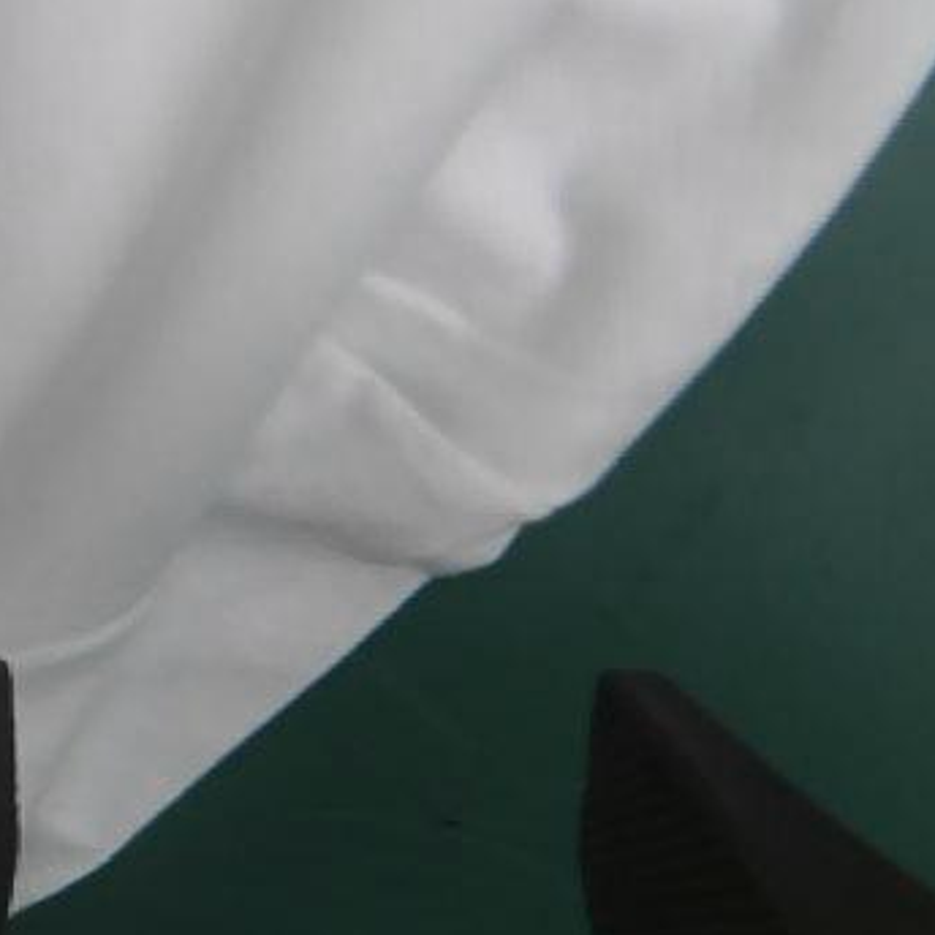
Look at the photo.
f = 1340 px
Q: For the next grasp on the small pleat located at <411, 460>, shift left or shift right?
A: Right
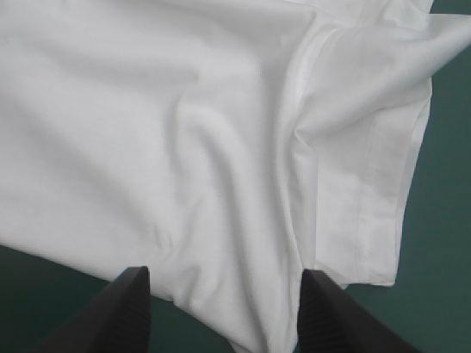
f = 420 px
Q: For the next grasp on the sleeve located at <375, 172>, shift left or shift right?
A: Right
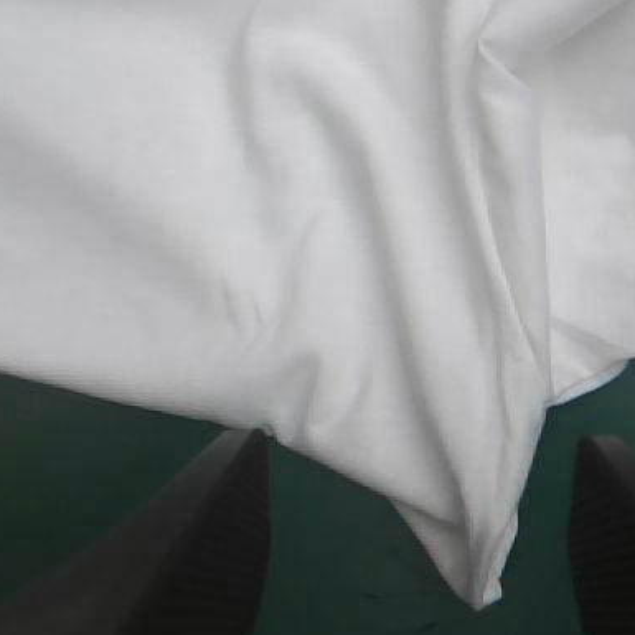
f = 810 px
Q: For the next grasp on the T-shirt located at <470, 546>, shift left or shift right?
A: Right
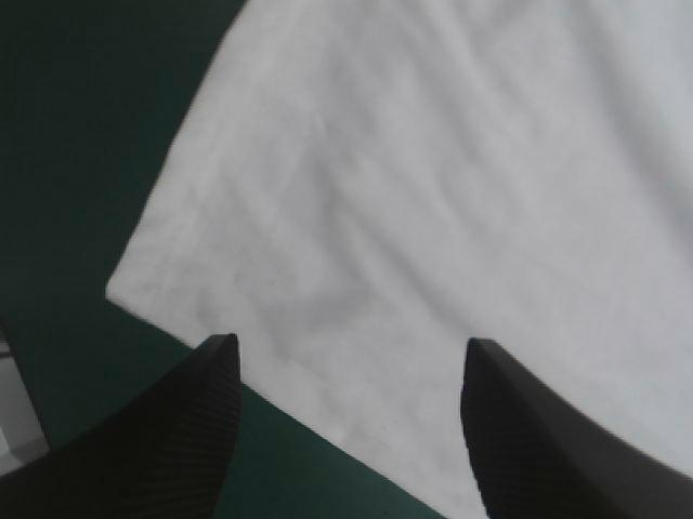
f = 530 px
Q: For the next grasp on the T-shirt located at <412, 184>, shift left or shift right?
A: Right
